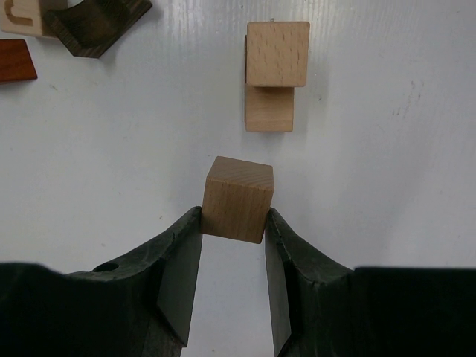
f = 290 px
check: width of the tan cube near (238, 197) < 0.01 m? (yes/no)
Answer:
No.
how far the started tower near (277, 75) from the tan cube near (238, 197)
Answer:
About 0.063 m apart.
